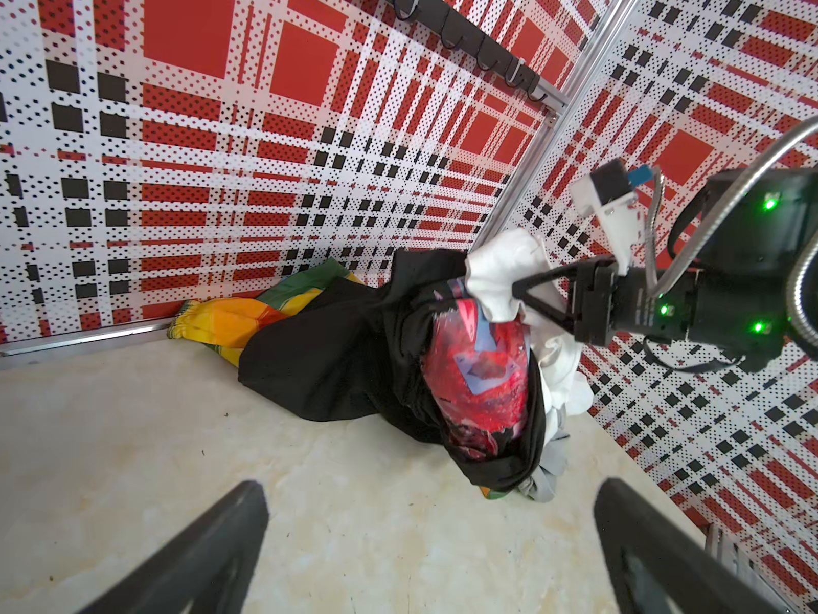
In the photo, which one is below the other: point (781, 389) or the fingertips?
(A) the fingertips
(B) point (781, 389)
A
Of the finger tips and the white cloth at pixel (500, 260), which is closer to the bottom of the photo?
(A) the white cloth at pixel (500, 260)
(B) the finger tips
B
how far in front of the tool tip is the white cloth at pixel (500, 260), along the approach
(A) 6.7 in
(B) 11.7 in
B
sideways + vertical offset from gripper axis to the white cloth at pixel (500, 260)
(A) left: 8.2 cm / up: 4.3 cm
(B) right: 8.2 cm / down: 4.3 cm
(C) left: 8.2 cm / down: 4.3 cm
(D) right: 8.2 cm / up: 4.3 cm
B
